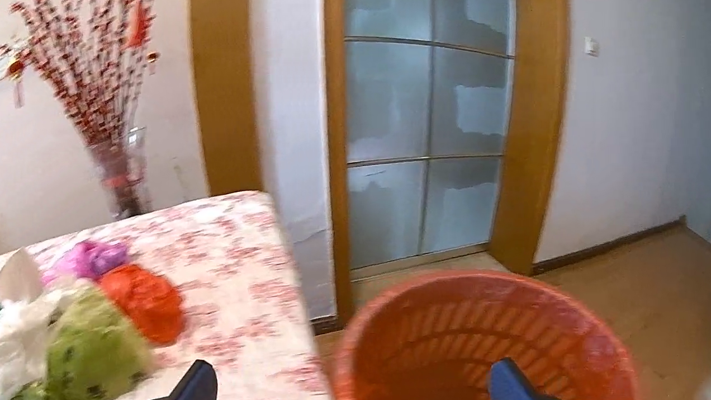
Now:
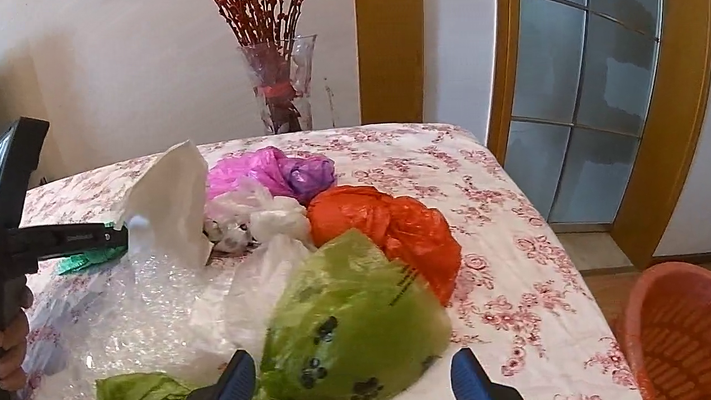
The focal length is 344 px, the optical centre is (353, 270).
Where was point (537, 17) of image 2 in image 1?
[378, 62]
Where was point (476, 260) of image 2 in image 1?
[211, 307]
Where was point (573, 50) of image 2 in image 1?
[419, 86]
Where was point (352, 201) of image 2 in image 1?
[116, 277]
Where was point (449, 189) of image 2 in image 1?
[216, 253]
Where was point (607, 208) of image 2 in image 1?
[480, 228]
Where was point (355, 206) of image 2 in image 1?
[116, 280]
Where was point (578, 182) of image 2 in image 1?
[443, 210]
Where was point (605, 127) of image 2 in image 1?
[462, 153]
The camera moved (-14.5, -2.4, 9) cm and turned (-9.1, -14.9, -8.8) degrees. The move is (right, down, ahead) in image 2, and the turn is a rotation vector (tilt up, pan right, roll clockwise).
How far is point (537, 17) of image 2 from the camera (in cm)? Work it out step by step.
Match in image 1: (378, 62)
Lens distortion: too large to triangulate
Depth by eye ≈ 83.4 cm
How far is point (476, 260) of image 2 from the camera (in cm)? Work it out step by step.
Match in image 1: (211, 307)
Lens distortion: too large to triangulate
Depth by eye ≈ 24.3 cm
